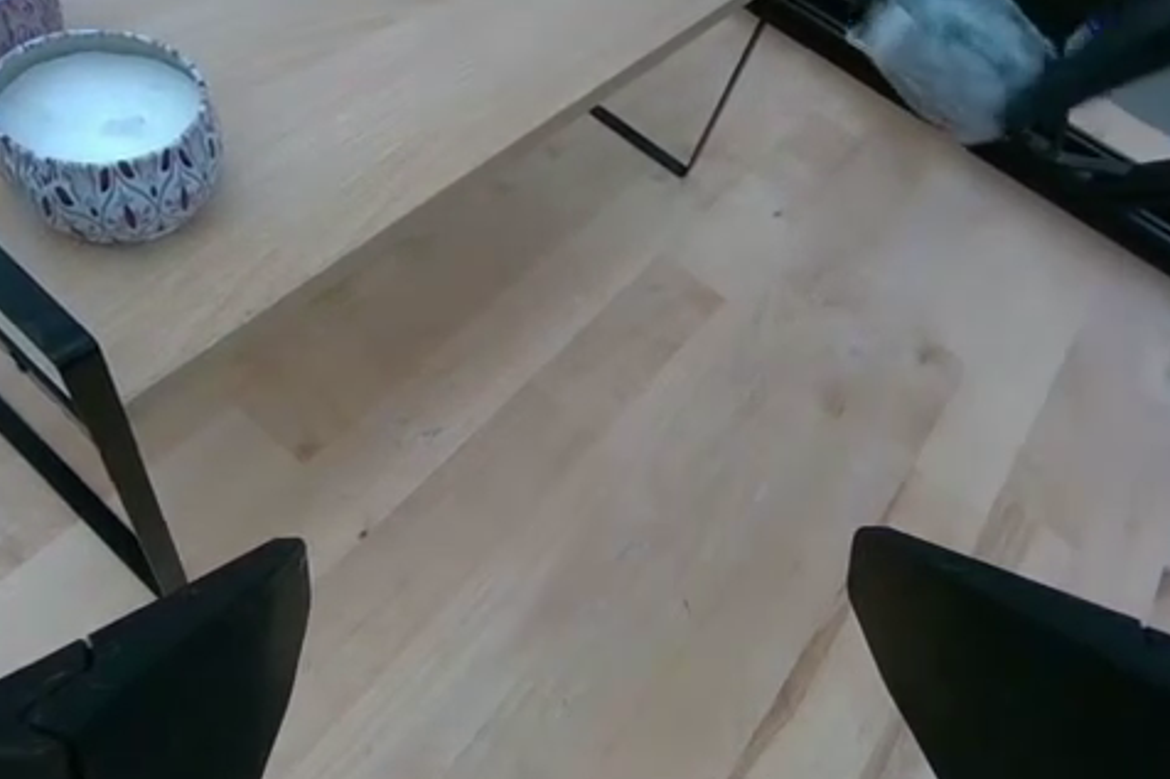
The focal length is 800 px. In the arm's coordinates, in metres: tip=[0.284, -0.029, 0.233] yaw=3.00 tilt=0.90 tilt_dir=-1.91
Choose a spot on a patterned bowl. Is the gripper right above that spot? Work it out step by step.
Patterned bowl: at (104, 129)
Spot straight below the gripper: (376, 772)
Gap right in the image ≈ -0.110 m
Gap up in the image ≈ 0.149 m
Image right, in the arm's axes = (cos(yaw), sin(yaw)) = (cos(3.00), sin(3.00)) = (-0.990, 0.141)
Image up, in the arm's axes = (-sin(yaw), cos(yaw)) = (-0.141, -0.990)
Move = gap right × image right + gap up × image up = -0.110 × (-0.990, 0.141) + 0.149 × (-0.141, -0.990) = (0.088, -0.163) m
Goal = tip + move = (0.284, -0.029) + (0.088, -0.163) = (0.372, -0.192) m
Distance to move = √(0.088² + (-0.163)²) = 0.185 m
Lined up (within 0.02 m)? 0.185 ≥ 0.02, so no
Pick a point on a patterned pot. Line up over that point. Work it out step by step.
Patterned pot: at (109, 200)
Spot straight below the gripper: (376, 772)
Gap right in the image ≈ -0.104 m
Gap up in the image ≈ 0.126 m
Image right, in the arm's axes = (cos(yaw), sin(yaw)) = (cos(3.00), sin(3.00)) = (-0.990, 0.141)
Image up, in the arm's axes = (-sin(yaw), cos(yaw)) = (-0.141, -0.990)
Move = gap right × image right + gap up × image up = -0.104 × (-0.990, 0.141) + 0.126 × (-0.141, -0.990) = (0.085, -0.139) m
Goal = tip + move = (0.284, -0.029) + (0.085, -0.139) = (0.369, -0.168) m
Distance to move = √(0.085² + (-0.139)²) = 0.163 m
Lined up before the move (within 0.02 m)? 0.163 ≥ 0.02, so no
